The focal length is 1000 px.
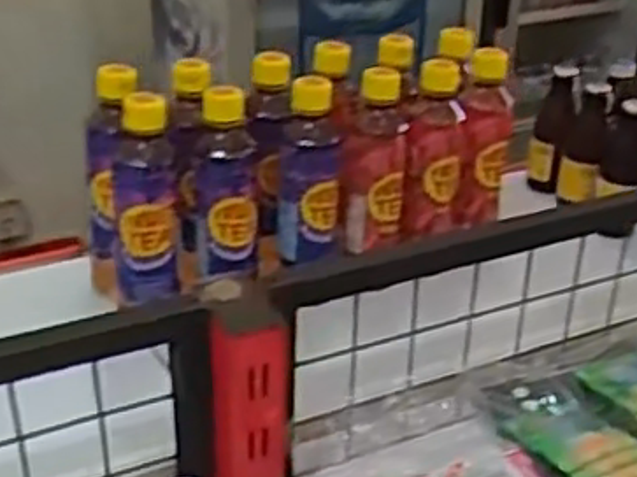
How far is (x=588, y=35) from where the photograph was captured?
2.405 meters

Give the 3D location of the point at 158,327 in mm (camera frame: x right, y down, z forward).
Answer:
(-98, 55, 618)

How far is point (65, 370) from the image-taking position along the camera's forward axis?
23.65 inches

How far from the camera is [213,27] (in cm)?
193.0

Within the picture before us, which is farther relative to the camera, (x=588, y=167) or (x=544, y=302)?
(x=588, y=167)

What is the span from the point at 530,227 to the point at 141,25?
192.2cm

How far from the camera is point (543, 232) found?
0.729 metres

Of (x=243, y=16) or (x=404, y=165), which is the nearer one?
(x=404, y=165)

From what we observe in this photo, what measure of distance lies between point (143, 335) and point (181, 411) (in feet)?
0.207

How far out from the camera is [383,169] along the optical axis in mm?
866

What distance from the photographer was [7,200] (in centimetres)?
268.3

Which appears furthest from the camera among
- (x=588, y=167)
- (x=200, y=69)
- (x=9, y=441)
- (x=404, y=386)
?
(x=588, y=167)

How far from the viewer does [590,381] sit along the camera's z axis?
78.2cm

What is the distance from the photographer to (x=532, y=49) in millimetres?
2522

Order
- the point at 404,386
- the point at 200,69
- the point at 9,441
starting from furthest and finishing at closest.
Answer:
the point at 200,69
the point at 404,386
the point at 9,441

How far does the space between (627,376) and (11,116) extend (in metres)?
2.140

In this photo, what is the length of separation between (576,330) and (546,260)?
77mm

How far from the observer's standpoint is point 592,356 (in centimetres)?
82.1

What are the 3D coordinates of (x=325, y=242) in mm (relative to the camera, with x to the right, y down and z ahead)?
(6, 4, 867)

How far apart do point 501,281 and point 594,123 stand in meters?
0.353

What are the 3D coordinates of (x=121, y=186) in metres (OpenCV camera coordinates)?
(-0.151, -0.040, 0.777)

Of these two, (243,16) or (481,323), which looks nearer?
(481,323)

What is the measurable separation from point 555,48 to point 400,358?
190.2cm
